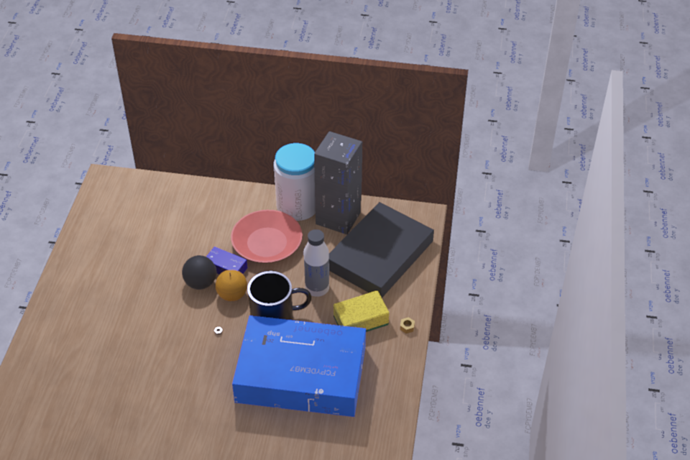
[request] Roughly how far is the point at x=72, y=419 from the box at x=379, y=249 in the actual scene (feet)? Digits only.
[reply] 2.2
[request] What is the distance between the sponge at x=362, y=312 and the plate at x=266, y=236, measured point to point (feet)? Digits only.
[reply] 1.0
[request] So how far away from us is the point at x=190, y=268 in this picture (feet)? Digits only.
[reply] 7.1
[request] Where along the depth axis is the plate at x=266, y=236, counting from the camera (feet)? Digits only.
[reply] 7.5
[request] What depth would a depth sensor at the camera report for the box at x=379, y=249 (feet)? Digits only.
[reply] 7.3
[request] Tell me how far into the scene the sponge at x=362, y=312 sits, measured from the camera. Answer in feet. Digits only.
[reply] 6.9
[request] The nut at x=408, y=322: more than 5.4 feet from the lens or not?
[reply] Yes
